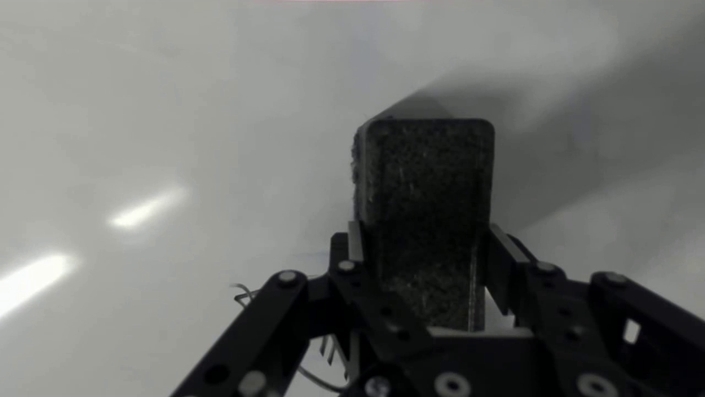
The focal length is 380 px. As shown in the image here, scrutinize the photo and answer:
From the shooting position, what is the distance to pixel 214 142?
193mm

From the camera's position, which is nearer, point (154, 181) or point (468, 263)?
point (468, 263)

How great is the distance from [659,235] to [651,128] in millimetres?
58

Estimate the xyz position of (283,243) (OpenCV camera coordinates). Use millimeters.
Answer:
(-35, 25, 206)

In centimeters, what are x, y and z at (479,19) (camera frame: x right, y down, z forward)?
(6.2, -8.3, 17.5)

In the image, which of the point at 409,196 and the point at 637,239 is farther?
the point at 637,239

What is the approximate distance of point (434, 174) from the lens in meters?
0.15

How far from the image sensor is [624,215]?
0.20 meters

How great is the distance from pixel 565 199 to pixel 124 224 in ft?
0.77

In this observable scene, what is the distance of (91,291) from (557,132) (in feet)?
0.87

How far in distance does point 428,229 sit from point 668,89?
0.14 m

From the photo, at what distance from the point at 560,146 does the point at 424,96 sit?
0.242 feet

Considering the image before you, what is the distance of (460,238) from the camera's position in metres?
0.15

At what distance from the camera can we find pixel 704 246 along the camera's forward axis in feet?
0.66

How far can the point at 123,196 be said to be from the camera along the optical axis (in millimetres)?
200

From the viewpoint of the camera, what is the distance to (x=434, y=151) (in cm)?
14.8

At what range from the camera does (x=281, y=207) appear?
201 mm

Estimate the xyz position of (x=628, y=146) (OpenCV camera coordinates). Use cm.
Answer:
(14.1, -2.6, 19.0)

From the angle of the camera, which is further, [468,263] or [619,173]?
[619,173]

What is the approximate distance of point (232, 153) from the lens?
0.637 feet
